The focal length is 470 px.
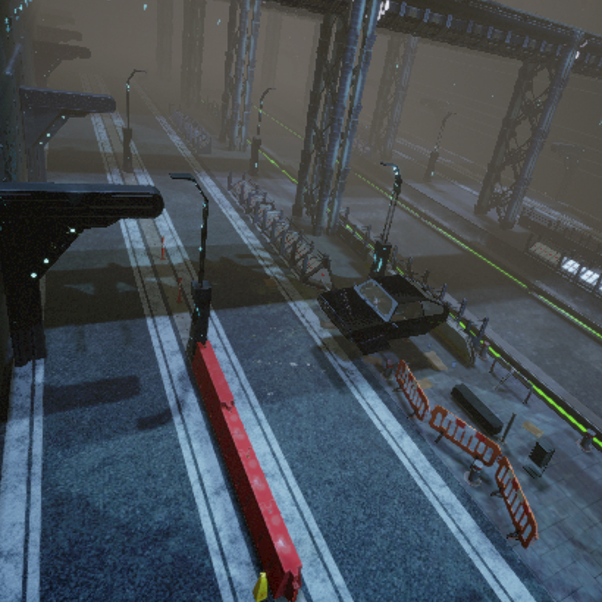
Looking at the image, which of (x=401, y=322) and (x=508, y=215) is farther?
(x=508, y=215)

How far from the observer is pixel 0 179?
1274cm

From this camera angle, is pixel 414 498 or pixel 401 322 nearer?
pixel 414 498

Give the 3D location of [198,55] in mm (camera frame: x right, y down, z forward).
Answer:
(-9623, -23599, 44023)

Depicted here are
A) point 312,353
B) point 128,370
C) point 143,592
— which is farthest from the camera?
point 312,353

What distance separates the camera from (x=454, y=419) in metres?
12.6

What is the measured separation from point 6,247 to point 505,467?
1305 cm

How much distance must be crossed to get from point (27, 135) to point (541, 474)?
2332 cm

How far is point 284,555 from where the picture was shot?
913 centimetres

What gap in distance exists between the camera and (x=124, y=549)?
32.0 ft

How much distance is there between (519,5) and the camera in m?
55.0

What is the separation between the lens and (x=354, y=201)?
3313cm

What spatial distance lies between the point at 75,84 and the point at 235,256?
3824 cm

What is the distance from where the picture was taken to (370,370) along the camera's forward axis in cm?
1531

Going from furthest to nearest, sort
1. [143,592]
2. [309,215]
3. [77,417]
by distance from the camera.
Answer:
[309,215] > [77,417] > [143,592]

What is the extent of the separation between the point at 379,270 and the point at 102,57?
66.2 metres

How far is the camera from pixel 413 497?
11484 millimetres

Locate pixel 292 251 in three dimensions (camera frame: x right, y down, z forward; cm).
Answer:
(-27, -217, 2002)

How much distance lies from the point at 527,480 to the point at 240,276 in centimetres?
1233

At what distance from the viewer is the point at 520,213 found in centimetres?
3356

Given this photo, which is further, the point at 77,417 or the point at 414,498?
the point at 77,417

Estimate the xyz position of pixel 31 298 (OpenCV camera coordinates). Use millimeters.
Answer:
(-6825, -135, 12801)

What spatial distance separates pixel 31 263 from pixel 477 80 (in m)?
47.6
